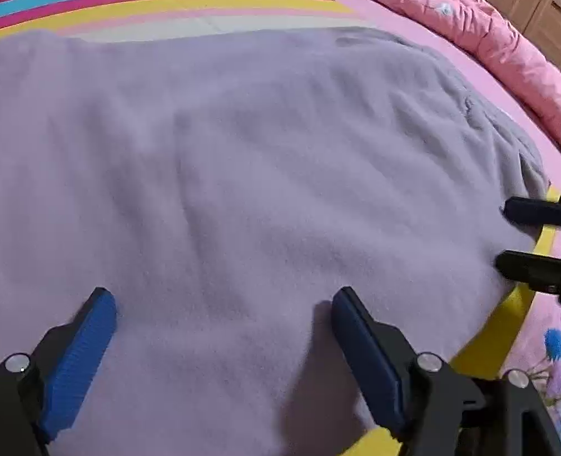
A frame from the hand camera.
What's the length of the vector from the striped blanket @ (170, 3) to the point at (494, 126) in cm? Answer in a sentence.
The direct distance between the striped blanket @ (170, 3) and the point at (494, 126) works out to 33.8 centimetres.

How far away from the viewer does the striped blanket @ (170, 3) sit in cm? Answer in a sentence.
The z-distance from the camera to the striped blanket @ (170, 3) is 29.2 centimetres.

camera to the point at (262, 435) distance pls
(in cm) Answer in a sentence.
The distance from the camera to the point at (262, 435) is 9.8 centimetres.

For the log: distance between the point at (44, 213) and the point at (329, 348) in cm? Answer in a sentence.
The direct distance between the point at (44, 213) and the point at (329, 348) works out to 12.8 centimetres.

Estimate how far from the lens the point at (329, 348) is. (in cm) Answer in a sentence.
From the viewpoint of this photo, the point at (329, 348) is 11.9 centimetres away.

From this vantage point, how far off is the point at (44, 213) in cm? Answer in a sentence.
The point at (44, 213) lies at roughly 12.2 centimetres from the camera.

From the camera, how far is the point at (494, 126) in cm? Answer in a sentence.
The image puts the point at (494, 126) at a depth of 25.2 centimetres.

From this vantage point, how far off is the point at (269, 240) in cm? Answer in a sentence.
The distance between the camera and the point at (269, 240) comes out to 13.8 centimetres.

